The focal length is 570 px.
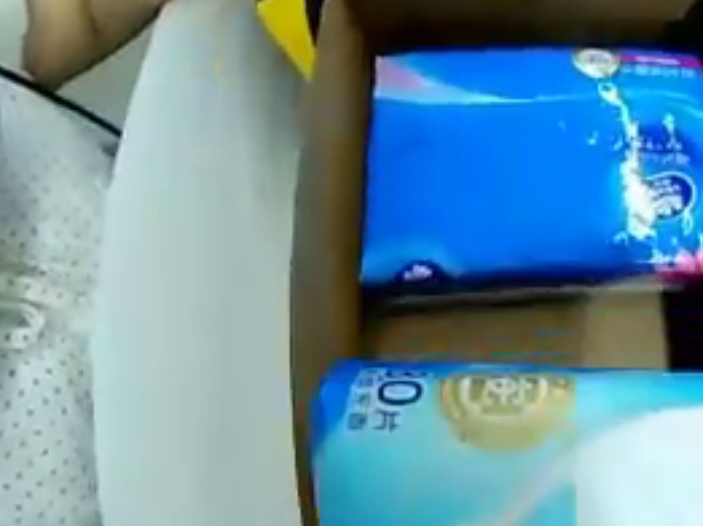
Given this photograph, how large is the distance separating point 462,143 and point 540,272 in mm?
55

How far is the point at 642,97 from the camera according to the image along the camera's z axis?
0.608ft

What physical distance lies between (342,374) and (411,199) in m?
0.129

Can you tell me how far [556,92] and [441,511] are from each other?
0.571 feet

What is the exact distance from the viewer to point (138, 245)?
12.37 inches

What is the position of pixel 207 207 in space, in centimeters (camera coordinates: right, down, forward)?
(-8.0, -3.2, 30.5)

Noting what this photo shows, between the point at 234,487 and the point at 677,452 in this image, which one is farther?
the point at 234,487

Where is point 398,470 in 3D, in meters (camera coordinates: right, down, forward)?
(0.005, 0.025, 0.065)

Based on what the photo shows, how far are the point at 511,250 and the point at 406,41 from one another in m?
0.113

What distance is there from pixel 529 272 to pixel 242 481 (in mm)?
168

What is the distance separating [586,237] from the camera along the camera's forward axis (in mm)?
176

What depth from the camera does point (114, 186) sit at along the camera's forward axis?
33.5 cm

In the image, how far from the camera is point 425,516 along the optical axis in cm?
6.2

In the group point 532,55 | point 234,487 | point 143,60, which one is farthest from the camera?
point 143,60

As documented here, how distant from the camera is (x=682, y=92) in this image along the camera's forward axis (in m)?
0.182

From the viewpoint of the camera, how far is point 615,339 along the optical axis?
0.212 meters

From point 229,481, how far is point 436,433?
0.221m

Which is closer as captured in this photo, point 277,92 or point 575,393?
point 575,393

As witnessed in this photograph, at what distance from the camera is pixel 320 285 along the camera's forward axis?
0.577ft

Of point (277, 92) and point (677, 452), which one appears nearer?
point (677, 452)

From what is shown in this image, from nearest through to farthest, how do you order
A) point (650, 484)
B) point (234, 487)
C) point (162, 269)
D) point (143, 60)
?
1. point (650, 484)
2. point (234, 487)
3. point (162, 269)
4. point (143, 60)

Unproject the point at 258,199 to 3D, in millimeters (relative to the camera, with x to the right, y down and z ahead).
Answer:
(-50, -34, 296)

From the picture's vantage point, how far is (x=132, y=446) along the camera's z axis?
0.922 ft
